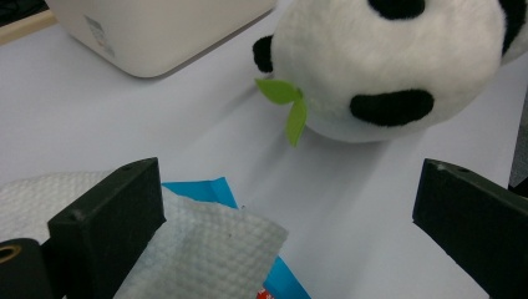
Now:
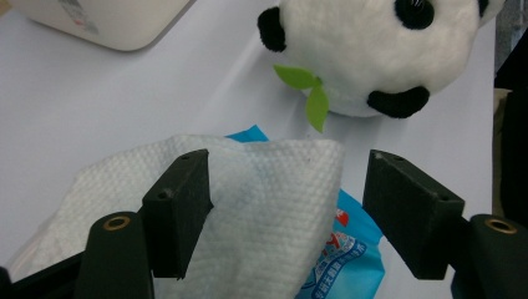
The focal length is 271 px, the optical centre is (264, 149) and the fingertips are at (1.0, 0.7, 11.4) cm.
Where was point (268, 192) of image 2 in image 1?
[176, 259]
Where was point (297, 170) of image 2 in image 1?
[214, 243]
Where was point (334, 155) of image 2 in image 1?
[265, 236]
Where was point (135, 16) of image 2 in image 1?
[151, 48]
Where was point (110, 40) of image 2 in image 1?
[123, 64]
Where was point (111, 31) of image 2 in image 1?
[125, 56]
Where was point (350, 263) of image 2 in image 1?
out of view
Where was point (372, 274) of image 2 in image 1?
out of view
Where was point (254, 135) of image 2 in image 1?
[217, 187]
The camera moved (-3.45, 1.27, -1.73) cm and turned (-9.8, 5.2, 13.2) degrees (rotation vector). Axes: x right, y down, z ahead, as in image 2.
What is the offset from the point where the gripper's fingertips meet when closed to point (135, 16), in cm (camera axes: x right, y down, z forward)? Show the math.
Same point in image 1: (151, 48)
Lens distortion: small
Corrected for the turn = (151, 48) rotated by (9.8, -5.2, -13.2) degrees = (82, 21)
Parallax in x = 82 - 135 = -53 px
Pixels from centre = 82 - 264 = -182 px
Depth = (focal length * move right - pixels from centre * move ahead) / parallax = (271 * (-3.45) - (-182) * (-1.73)) / (-53) = (-934.95 - 314.86) / (-53) = -1249.81 / (-53) = 23.6 cm
Right of the camera = (x - centre x) * depth / focal length = (135 - 264) * 23.6 / 271 = -11.2 cm
Down from the camera = (y - centre y) * depth / focal length = (16 - 149) * 23.6 / 271 = -11.6 cm
Offset = (right, down, depth) - fingertips = (-11.2, -11.6, 23.6) - (1.0, 0.7, 11.4) = (-12.2, -12.3, 12.2) cm
Would the fingertips close on that exact spot? no
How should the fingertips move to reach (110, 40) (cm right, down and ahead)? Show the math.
Same point in image 1: (123, 64)
Lens distortion: small
Corrected for the turn = (123, 64) rotated by (9.8, -5.2, -13.2) degrees = (56, 46)
Parallax in x = 56 - 110 = -54 px
Pixels from centre = 56 - 264 = -208 px
Depth = (focal length * move right - pixels from centre * move ahead) / parallax = (271 * (-3.45) - (-208) * (-1.73)) / (-54) = (-934.95 - 359.84) / (-54) = -1294.79 / (-54) = 24.0 cm
Right of the camera = (x - centre x) * depth / focal length = (110 - 264) * 24.0 / 271 = -13.6 cm
Down from the camera = (y - centre y) * depth / focal length = (40 - 149) * 24.0 / 271 = -9.7 cm
Offset = (right, down, depth) - fingertips = (-13.6, -9.7, 24.0) - (1.0, 0.7, 11.4) = (-14.6, -10.4, 12.6) cm
Would the fingertips close on that exact spot? no
